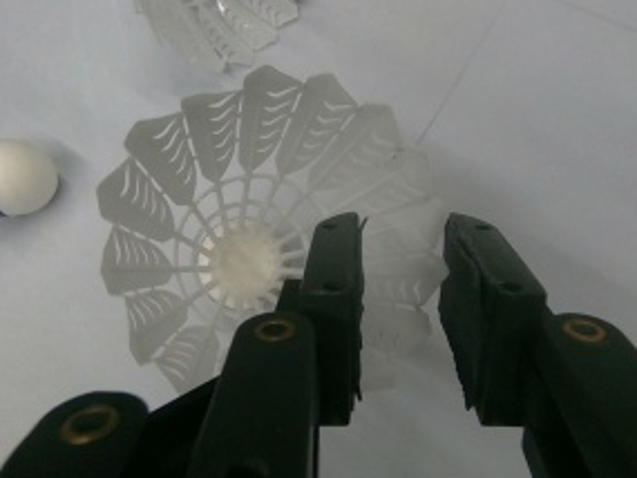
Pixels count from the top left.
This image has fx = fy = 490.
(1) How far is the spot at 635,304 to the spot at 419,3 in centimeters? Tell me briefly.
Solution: Looks like 12.6 cm.
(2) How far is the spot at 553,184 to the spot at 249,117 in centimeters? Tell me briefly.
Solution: Looks like 9.6 cm.
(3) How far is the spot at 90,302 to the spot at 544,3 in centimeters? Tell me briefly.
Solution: Looks like 18.8 cm.
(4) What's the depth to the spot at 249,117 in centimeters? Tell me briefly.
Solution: It's about 13.2 cm away.
